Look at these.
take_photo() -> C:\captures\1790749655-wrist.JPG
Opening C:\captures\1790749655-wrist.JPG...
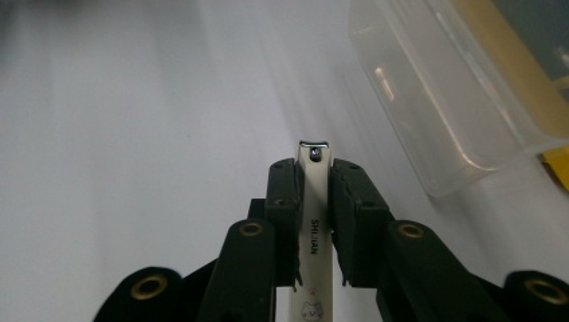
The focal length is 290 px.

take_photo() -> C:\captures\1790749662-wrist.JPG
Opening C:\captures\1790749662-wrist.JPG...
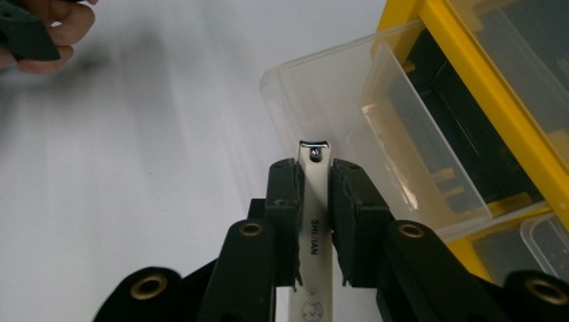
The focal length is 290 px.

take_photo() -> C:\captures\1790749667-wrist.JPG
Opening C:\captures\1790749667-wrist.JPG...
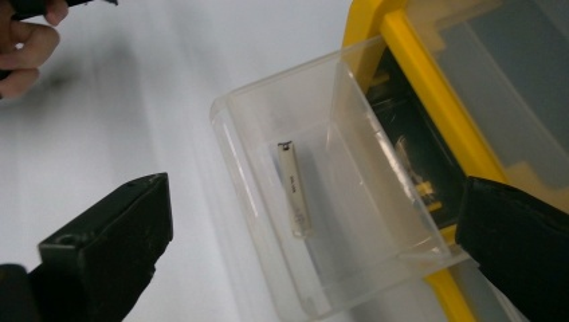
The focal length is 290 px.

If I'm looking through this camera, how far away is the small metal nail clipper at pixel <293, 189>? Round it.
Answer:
The small metal nail clipper at pixel <293, 189> sits about 21 cm away.
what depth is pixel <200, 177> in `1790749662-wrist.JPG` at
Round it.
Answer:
Depth: 25 cm.
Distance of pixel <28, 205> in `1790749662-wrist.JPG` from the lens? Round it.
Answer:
It's roughly 24 cm from the lens.
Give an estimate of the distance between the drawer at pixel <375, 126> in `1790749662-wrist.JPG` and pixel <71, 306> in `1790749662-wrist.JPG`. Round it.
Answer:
Somewhere around 28 cm.
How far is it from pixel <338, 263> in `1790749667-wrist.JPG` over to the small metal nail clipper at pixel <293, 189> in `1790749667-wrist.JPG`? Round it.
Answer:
Looks like 7 cm.
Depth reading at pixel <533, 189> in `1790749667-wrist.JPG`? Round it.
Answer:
Close to 11 cm.
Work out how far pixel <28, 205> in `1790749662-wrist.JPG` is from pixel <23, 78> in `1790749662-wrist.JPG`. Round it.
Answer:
They're about 14 cm apart.
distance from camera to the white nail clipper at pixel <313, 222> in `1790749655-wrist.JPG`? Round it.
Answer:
It's roughly 8 cm from the lens.
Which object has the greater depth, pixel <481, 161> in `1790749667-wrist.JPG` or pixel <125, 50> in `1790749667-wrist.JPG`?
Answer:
Pixel <125, 50> in `1790749667-wrist.JPG` sits farther back.
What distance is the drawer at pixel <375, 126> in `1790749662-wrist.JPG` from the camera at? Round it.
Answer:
It's roughly 26 cm from the lens.
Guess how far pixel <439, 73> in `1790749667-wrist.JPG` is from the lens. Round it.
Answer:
I'd estimate 13 cm.
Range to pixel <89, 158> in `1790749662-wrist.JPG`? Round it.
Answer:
Depth: 26 cm.
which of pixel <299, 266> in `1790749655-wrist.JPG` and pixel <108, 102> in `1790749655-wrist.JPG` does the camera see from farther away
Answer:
Pixel <108, 102> in `1790749655-wrist.JPG` is the farther one.
